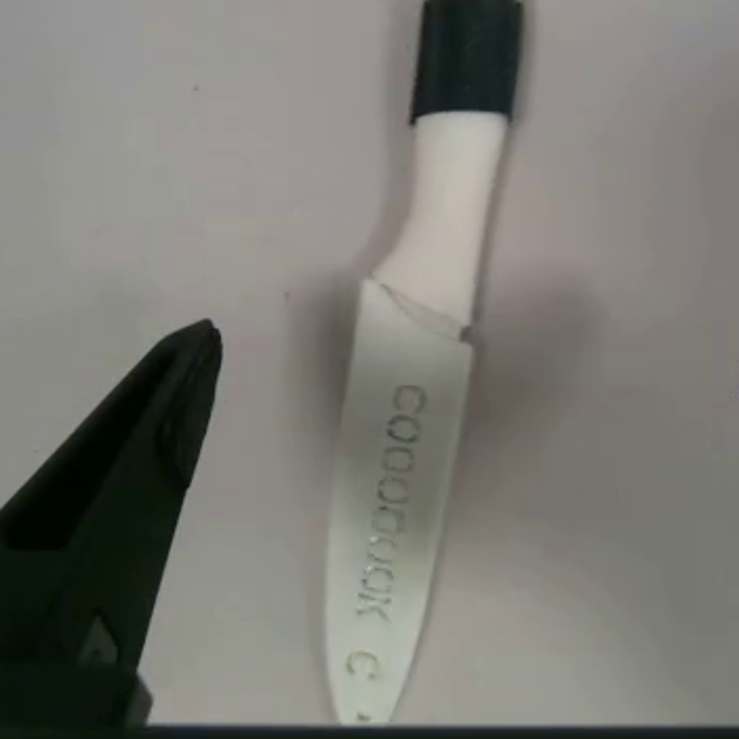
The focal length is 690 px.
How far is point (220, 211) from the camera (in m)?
0.162
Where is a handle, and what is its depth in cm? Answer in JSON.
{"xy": [445, 274], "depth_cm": 15.3}
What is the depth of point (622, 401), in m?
0.166
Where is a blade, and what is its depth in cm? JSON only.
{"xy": [411, 361], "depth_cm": 15.5}
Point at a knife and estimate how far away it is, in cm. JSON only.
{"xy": [403, 413], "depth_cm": 15.7}
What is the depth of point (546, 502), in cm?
16.7
